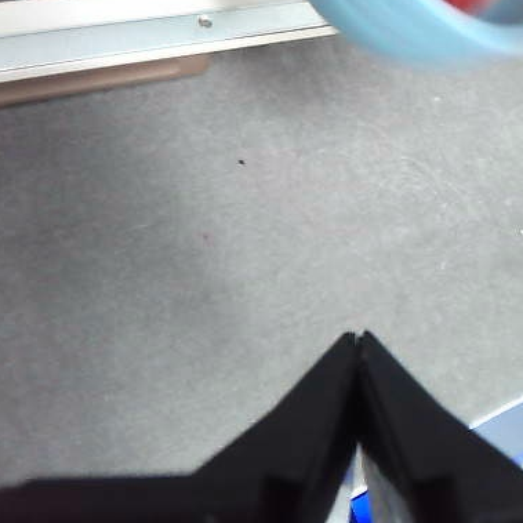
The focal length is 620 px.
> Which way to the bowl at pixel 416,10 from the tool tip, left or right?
That's right.
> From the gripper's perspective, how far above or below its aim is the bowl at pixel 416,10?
2.6 inches up in the tool frame.
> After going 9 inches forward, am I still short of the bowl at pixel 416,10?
No.
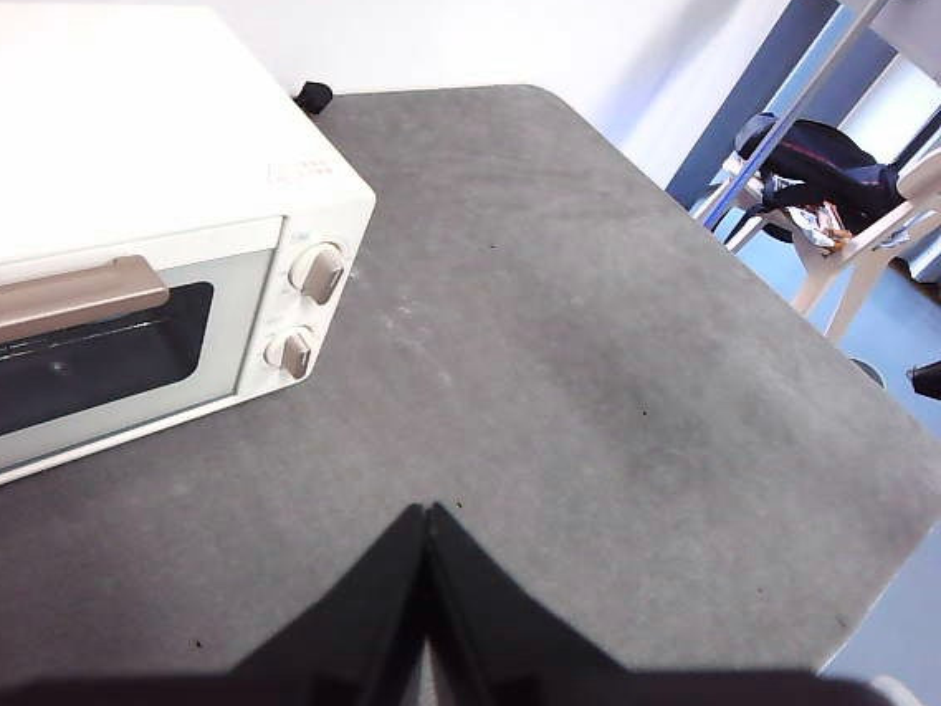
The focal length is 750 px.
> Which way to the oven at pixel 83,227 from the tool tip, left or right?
That's left.
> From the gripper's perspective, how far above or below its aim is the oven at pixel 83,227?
0.6 inches up in the tool frame.
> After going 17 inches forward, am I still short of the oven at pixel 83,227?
No.
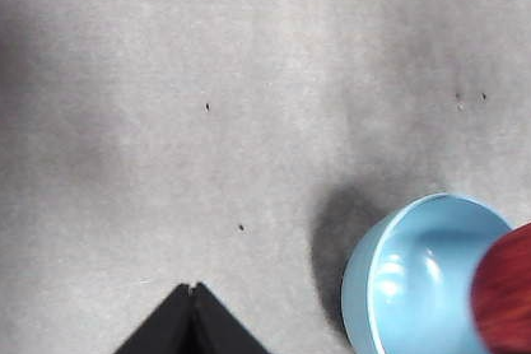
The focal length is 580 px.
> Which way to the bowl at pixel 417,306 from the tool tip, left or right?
That's right.
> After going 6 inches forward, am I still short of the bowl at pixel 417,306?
Yes.
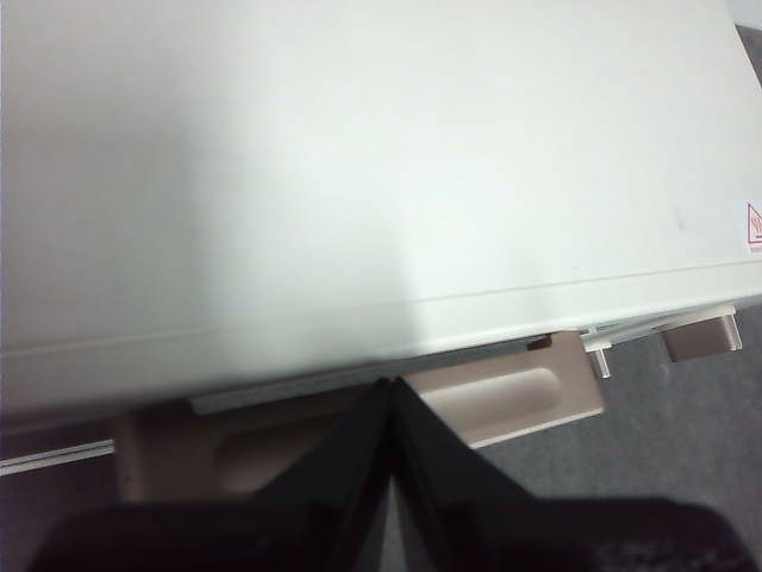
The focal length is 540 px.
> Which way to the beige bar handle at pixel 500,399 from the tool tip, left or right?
That's right.
